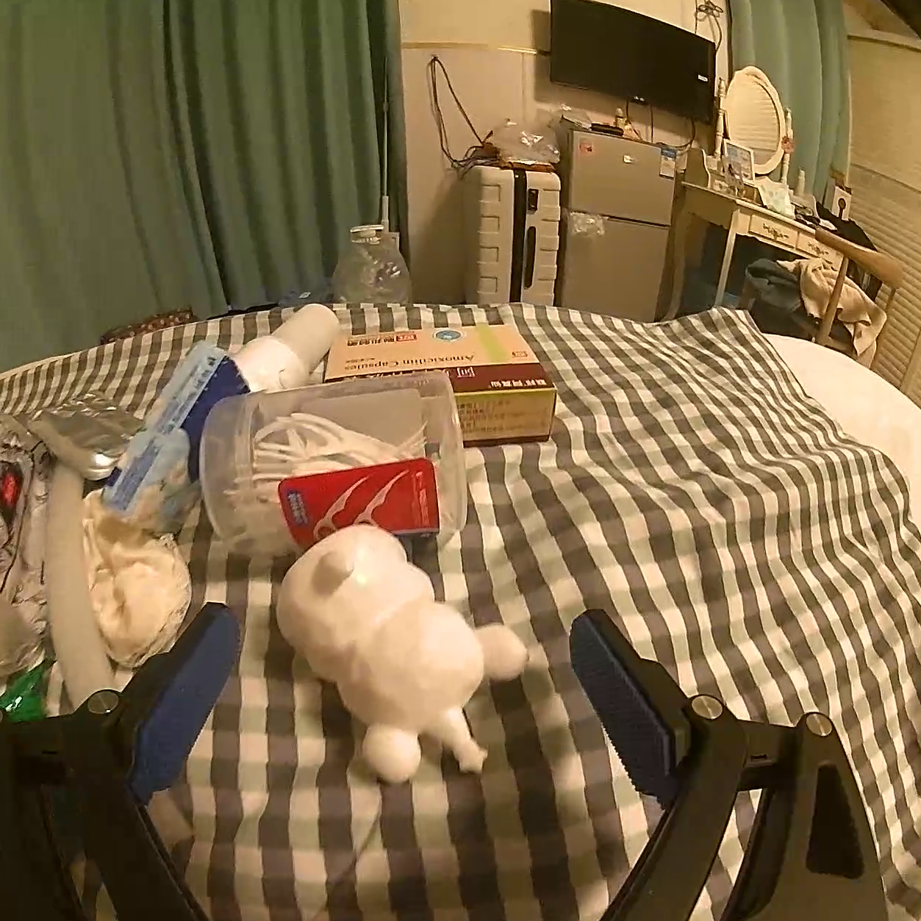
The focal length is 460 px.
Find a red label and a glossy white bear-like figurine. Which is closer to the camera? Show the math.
Red label: at (396, 497), depth: about 14.1 cm
Glossy white bear-like figurine: at (404, 659), depth: about 11.2 cm
Compare the depths: 11.2 < 14.1
Closer: glossy white bear-like figurine
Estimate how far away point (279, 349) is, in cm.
21.9
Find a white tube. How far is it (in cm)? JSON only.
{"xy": [77, 642], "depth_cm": 12.4}
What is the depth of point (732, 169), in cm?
109.1
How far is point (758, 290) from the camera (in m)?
1.024
